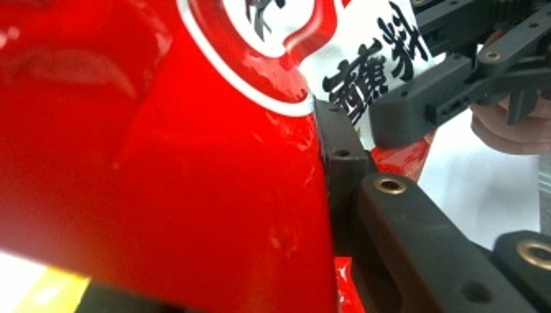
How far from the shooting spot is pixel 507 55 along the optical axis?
0.128 m

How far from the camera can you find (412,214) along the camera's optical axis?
0.219ft

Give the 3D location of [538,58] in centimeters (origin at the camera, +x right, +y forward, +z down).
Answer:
(10.0, 13.1, -3.7)

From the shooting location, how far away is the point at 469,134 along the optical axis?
30.1 centimetres

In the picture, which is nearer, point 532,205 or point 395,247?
point 395,247

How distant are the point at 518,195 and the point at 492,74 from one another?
6.58 inches

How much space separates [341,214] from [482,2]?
5.66 inches

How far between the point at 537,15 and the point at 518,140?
0.079 meters

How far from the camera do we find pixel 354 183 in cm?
8.4

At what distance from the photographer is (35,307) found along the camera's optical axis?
0.603 feet

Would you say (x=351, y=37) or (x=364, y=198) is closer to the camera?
(x=364, y=198)

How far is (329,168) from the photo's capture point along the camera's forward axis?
83 millimetres

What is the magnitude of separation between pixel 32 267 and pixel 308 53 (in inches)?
7.51

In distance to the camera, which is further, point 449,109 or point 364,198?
point 449,109

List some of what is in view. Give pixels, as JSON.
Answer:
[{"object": "red sauce packet", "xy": [142, 154]}]

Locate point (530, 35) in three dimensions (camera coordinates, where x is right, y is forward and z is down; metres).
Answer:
(0.098, 0.131, -0.046)

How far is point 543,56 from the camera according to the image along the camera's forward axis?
0.432 ft

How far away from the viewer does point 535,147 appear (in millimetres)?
197
